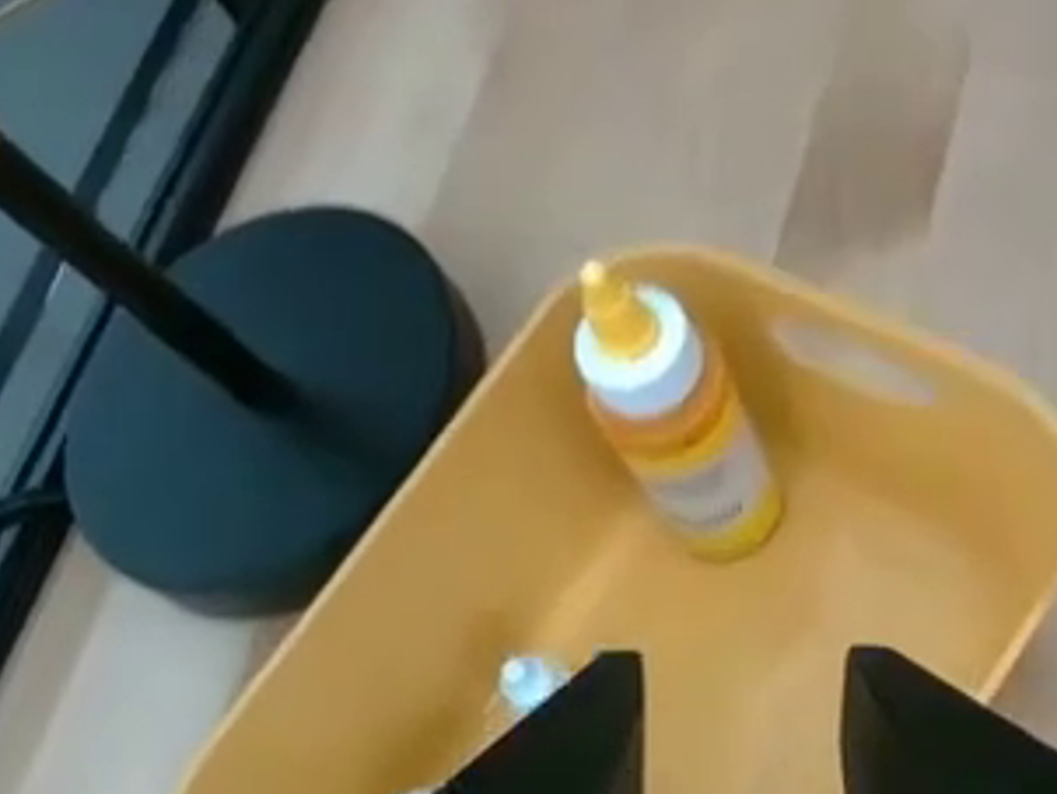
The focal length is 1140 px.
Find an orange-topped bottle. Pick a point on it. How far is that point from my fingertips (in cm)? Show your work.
Where the fingertips would meet: at (742, 714), depth ≈ 11.0 cm
Orange-topped bottle: at (670, 438), depth ≈ 26.8 cm
Ahead = object depth - fingertip depth = 26.8 - 11.0 = 15.8 cm
Right of the fingertips ≈ -0.2 cm
Down from the fingertips ≈ -3.7 cm
Total distance = √(ahead² + right² + down²) = √(15.8² + (-0.2)² + (-3.7)²) = 16.2 cm
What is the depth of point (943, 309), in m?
0.35
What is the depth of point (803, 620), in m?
0.32
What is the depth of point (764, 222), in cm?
38.2
